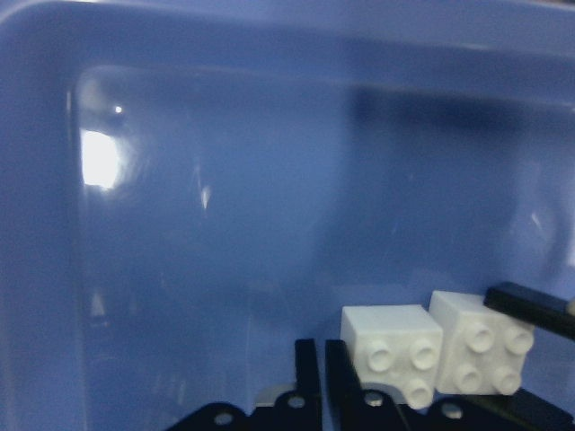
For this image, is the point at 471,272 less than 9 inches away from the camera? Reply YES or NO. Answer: YES
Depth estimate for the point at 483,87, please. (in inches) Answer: 5.7 inches
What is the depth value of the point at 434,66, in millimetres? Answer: 132 millimetres
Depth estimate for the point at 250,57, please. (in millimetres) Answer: 129 millimetres
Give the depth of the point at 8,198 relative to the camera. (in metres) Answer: 0.115 metres
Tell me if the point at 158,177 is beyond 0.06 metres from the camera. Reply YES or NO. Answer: YES
